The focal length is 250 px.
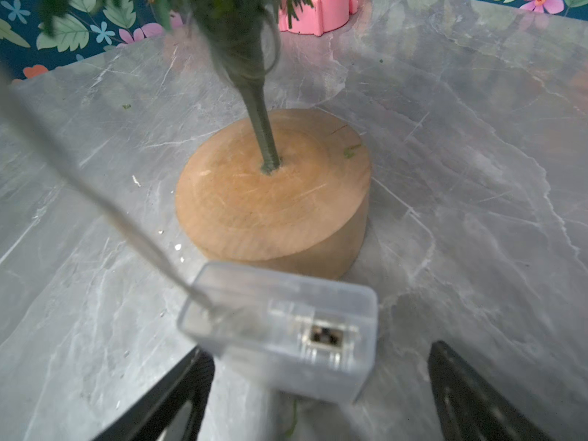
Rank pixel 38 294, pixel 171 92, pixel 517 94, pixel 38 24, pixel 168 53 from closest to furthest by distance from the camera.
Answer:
pixel 38 294
pixel 517 94
pixel 171 92
pixel 168 53
pixel 38 24

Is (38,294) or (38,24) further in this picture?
(38,24)

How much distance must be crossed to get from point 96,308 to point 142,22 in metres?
0.558

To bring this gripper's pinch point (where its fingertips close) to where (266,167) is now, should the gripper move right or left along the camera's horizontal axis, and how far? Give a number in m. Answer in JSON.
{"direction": "left", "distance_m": 0.024}

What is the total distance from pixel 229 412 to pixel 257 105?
0.437ft

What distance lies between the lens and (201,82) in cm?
32.6

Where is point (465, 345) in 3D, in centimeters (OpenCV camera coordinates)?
(8.5, 5.8, 11.7)

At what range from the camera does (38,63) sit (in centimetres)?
46.0

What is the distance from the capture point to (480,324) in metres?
0.120

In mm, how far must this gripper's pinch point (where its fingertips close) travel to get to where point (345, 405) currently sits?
37

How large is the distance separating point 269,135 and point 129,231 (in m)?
0.137

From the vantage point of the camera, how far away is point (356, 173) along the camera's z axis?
12.8 cm

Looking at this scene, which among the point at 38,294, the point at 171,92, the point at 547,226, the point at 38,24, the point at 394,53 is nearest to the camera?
the point at 547,226

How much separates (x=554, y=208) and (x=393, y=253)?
0.366ft

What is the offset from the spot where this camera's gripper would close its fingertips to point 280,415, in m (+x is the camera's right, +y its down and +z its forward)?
(-0.014, 0.035, 0.019)

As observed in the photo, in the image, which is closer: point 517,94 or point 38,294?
point 38,294

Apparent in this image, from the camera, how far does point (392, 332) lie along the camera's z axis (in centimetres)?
12.6

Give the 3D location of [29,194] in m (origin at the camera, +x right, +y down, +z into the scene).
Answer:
(-0.234, -0.022, 0.240)

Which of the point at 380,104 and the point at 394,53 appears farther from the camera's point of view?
the point at 394,53

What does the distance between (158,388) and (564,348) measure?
0.173 metres

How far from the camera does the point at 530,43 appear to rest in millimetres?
273

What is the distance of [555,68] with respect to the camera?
0.235 meters

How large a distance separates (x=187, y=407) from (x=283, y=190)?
0.301 ft

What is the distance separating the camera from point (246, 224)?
12.2cm

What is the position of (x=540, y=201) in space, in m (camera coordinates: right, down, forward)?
(0.166, -0.012, 0.153)

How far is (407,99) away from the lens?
0.238 metres

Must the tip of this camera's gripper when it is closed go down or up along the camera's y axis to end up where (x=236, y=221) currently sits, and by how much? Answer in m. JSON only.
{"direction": "up", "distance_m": 0.048}
